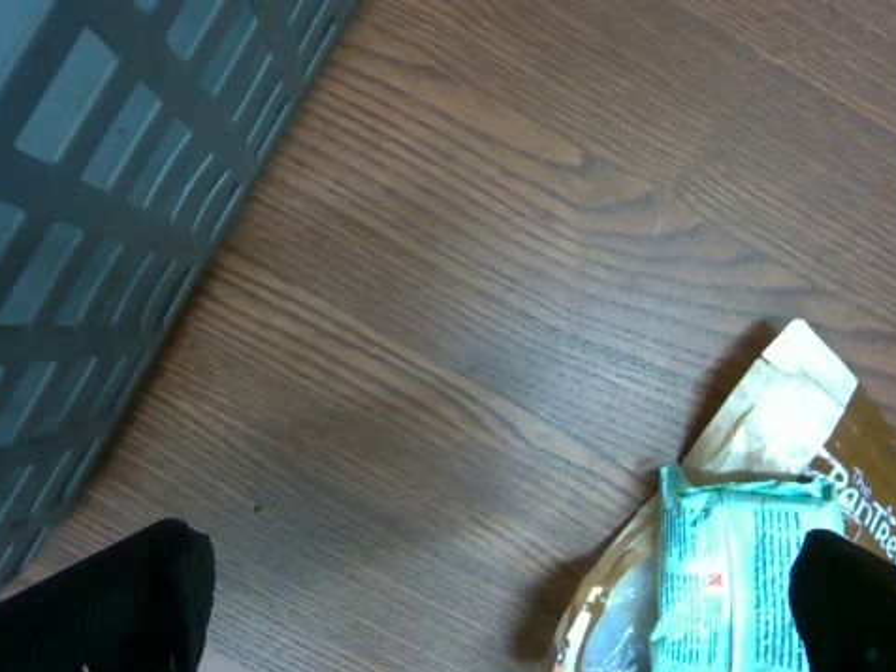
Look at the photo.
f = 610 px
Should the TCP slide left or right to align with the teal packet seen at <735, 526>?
right

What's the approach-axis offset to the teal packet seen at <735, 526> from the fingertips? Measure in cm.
12.1

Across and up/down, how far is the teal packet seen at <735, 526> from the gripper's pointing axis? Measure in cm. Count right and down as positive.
9.8, 10.7

